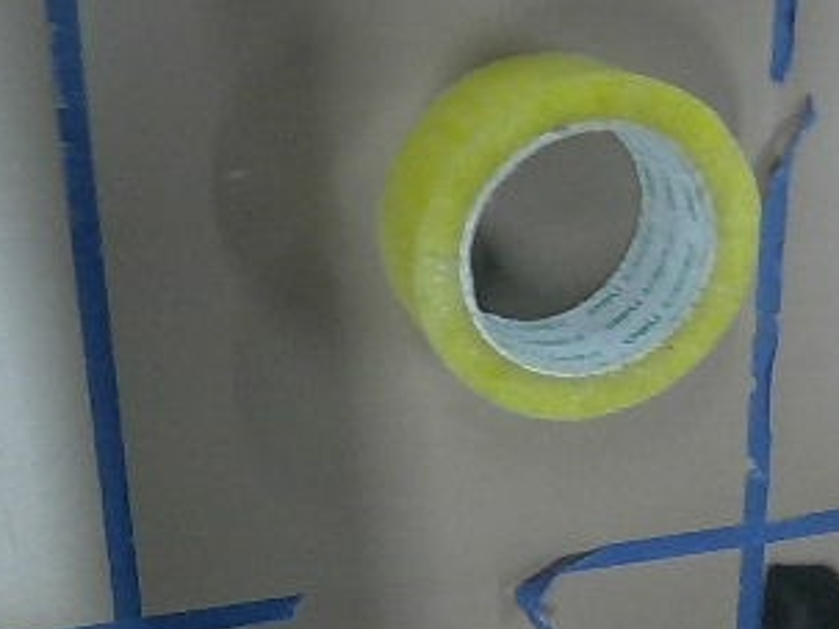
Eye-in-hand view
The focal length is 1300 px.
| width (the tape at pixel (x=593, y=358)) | 109 mm |
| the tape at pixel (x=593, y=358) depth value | 415 mm |
